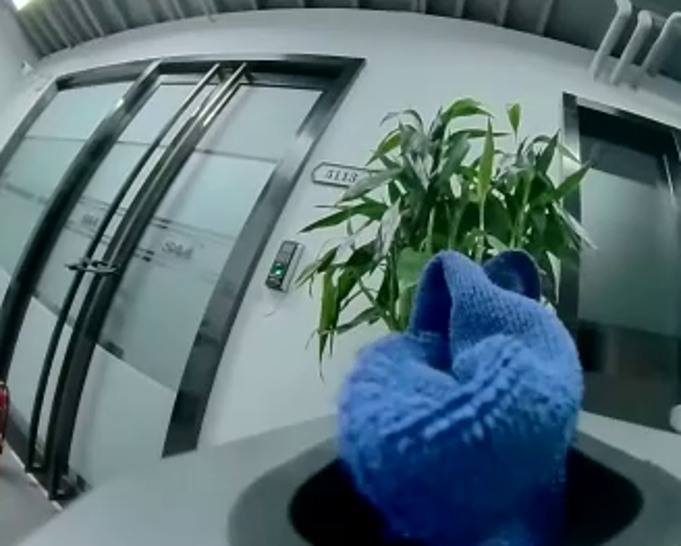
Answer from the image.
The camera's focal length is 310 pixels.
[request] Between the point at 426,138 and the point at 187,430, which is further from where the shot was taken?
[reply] the point at 187,430
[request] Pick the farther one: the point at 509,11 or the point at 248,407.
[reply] the point at 509,11
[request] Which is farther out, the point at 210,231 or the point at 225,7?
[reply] the point at 225,7
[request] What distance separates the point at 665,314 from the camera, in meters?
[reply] around 0.819 meters
